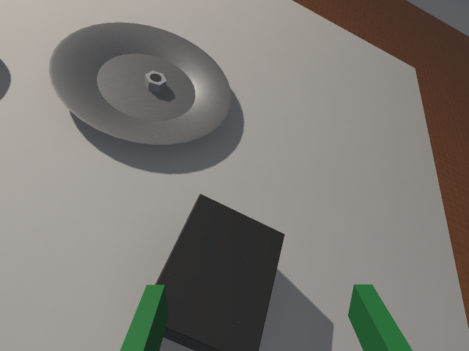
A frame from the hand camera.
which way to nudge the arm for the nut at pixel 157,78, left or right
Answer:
left
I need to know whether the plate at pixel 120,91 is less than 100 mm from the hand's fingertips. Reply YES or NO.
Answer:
NO
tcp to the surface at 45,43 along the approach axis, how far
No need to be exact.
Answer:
~21 cm
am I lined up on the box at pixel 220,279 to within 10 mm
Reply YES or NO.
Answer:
NO
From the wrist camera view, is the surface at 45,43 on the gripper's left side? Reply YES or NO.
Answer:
YES
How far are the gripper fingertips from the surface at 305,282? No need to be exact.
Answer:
~12 cm
